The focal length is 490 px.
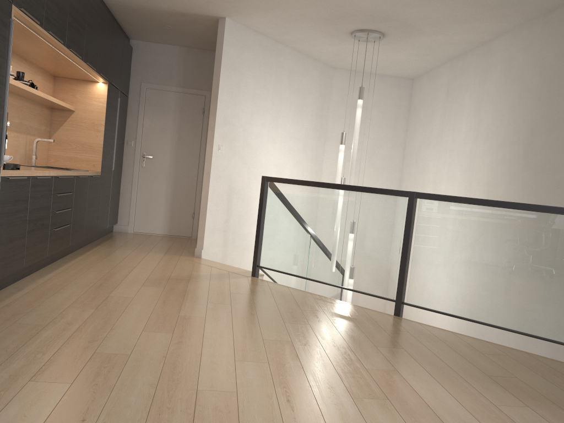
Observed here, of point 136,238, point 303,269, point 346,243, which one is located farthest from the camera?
point 136,238

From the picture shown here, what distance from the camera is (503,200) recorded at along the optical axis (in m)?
4.70

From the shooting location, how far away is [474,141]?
5.35 metres

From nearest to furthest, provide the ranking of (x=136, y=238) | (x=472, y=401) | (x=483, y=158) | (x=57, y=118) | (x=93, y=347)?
(x=472, y=401)
(x=93, y=347)
(x=483, y=158)
(x=57, y=118)
(x=136, y=238)

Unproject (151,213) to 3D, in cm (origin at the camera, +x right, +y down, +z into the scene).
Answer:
(-187, 3, 702)

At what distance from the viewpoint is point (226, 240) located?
584 cm

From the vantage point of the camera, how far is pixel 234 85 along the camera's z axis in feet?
18.5

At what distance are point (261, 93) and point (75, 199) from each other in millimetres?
2531

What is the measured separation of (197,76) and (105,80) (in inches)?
66.8

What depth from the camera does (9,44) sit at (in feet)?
10.1

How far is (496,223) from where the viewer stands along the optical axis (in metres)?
3.47

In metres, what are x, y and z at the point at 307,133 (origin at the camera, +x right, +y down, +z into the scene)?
(0.36, -1.10, 6.86)

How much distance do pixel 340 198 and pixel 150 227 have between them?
3.68 meters

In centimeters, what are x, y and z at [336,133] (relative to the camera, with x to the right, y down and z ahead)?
(81, -116, 726)

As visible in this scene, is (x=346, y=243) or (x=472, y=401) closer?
(x=472, y=401)

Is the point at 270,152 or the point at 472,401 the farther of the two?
the point at 270,152

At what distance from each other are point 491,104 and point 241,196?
2.96m

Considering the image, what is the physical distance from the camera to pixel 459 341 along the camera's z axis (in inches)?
134

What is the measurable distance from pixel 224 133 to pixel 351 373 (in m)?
3.63

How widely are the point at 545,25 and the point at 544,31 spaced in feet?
0.19

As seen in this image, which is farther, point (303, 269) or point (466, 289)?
point (303, 269)

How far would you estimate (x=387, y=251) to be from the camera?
3.99 m

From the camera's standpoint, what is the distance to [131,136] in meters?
6.91
